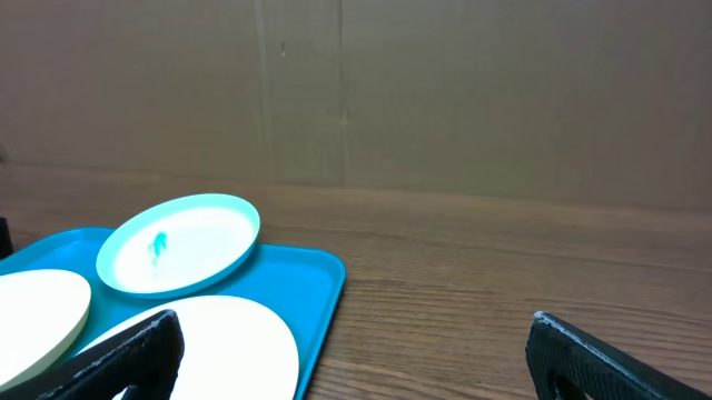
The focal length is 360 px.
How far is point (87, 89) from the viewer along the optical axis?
0.710 meters

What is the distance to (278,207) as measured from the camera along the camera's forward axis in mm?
589

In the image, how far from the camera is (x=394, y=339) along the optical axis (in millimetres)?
330

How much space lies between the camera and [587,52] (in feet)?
1.595

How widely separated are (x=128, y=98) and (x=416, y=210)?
0.592 m

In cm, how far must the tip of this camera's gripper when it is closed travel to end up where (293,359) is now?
21.9

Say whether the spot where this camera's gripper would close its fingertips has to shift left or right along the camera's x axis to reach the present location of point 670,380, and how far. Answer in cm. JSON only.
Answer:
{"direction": "right", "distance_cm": 5.3}

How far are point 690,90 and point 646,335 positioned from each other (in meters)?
0.354

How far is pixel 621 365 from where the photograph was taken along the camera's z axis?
6.5 centimetres

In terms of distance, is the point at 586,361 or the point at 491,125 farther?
the point at 491,125

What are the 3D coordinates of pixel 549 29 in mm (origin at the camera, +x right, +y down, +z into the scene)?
(267, -231, 487)

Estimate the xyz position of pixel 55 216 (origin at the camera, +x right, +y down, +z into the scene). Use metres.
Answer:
(-0.483, 0.028, 0.579)

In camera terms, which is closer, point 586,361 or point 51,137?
point 586,361

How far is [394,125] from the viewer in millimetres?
594

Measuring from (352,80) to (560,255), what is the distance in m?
0.393

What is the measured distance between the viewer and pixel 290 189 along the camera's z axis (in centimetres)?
65.5

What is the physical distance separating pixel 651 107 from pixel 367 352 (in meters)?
0.507

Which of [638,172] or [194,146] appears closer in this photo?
[638,172]

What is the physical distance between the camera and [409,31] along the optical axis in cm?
53.6

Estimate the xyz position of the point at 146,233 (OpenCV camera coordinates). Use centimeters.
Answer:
(-27.2, 4.7, 47.3)

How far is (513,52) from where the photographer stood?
510 millimetres

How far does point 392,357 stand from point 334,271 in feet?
0.409

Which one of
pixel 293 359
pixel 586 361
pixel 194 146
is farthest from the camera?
pixel 194 146

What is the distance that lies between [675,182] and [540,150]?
0.633 feet

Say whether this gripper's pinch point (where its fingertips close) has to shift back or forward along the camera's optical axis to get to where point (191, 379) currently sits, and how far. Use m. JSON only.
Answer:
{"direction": "forward", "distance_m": 0.195}

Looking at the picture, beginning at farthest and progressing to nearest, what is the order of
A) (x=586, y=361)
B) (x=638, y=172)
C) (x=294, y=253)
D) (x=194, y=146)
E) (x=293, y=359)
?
1. (x=194, y=146)
2. (x=638, y=172)
3. (x=294, y=253)
4. (x=293, y=359)
5. (x=586, y=361)

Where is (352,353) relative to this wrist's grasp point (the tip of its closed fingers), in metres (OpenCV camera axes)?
(0.000, 0.102, 0.223)
